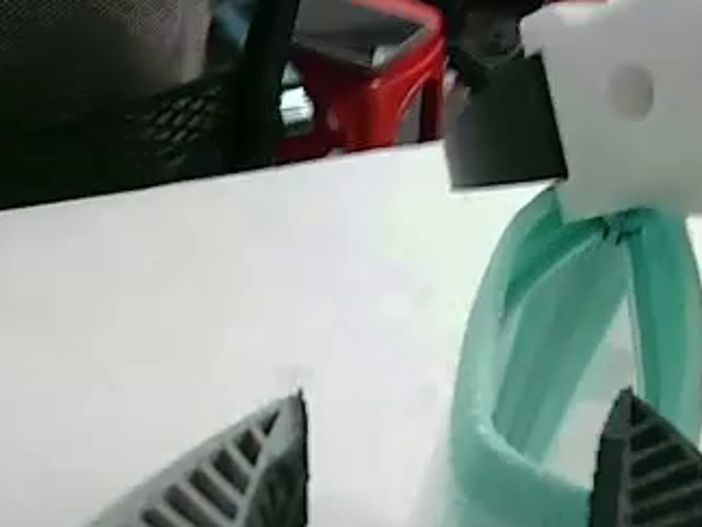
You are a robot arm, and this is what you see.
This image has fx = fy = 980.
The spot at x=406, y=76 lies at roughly one thousand four hundred ninety-nine millimetres from the camera.
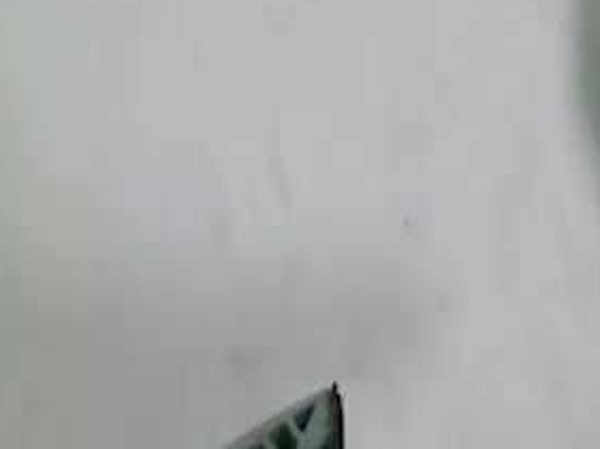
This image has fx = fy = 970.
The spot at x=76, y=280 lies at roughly two hundred three millimetres from the camera.
